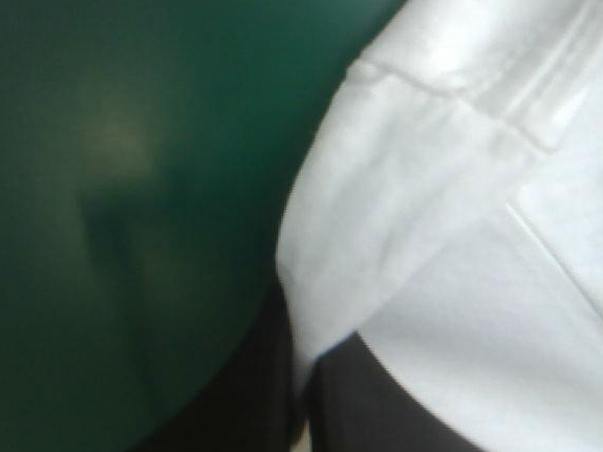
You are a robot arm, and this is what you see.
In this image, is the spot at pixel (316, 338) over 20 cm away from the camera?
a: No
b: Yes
a
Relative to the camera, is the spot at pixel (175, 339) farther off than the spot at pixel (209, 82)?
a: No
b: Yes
b
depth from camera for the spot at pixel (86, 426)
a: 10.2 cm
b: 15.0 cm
b
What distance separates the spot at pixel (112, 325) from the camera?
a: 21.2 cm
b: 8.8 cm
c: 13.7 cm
c
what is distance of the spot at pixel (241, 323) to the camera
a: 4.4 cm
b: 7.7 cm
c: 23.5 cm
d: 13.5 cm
d
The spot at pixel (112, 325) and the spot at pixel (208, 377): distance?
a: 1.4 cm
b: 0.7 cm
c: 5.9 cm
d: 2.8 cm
d
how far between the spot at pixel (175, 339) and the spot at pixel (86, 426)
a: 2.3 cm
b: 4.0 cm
b
